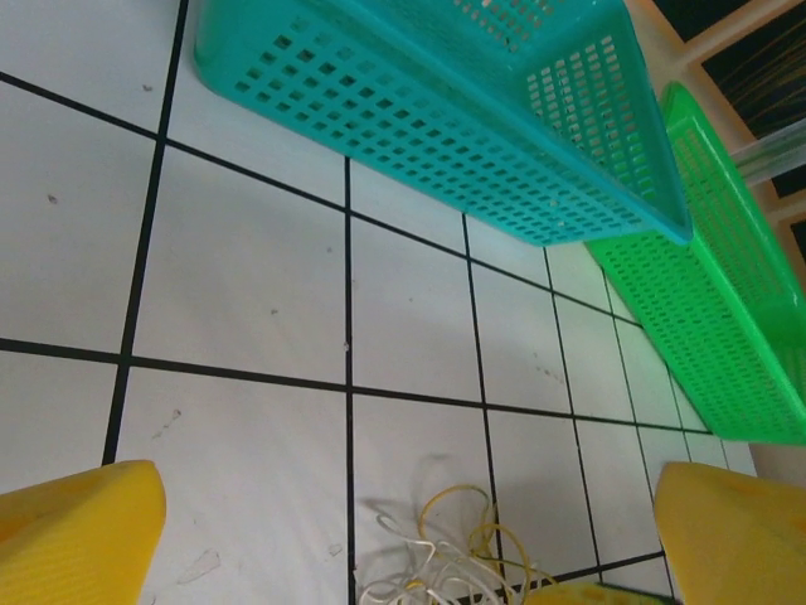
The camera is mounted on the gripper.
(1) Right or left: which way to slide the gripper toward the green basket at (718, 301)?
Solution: right
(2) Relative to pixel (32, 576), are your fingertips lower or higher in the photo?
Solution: Higher.
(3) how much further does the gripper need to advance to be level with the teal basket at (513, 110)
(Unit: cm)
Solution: 15.8
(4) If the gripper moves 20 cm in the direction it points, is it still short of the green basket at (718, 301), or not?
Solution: Yes.
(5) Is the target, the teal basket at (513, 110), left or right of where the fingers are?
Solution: right
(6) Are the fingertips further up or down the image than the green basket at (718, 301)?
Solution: Down.
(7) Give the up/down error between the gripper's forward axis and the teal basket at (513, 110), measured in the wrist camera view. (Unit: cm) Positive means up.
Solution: +5.3
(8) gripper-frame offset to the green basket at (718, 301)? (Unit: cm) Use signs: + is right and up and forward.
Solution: [+25.9, -10.6, +29.8]
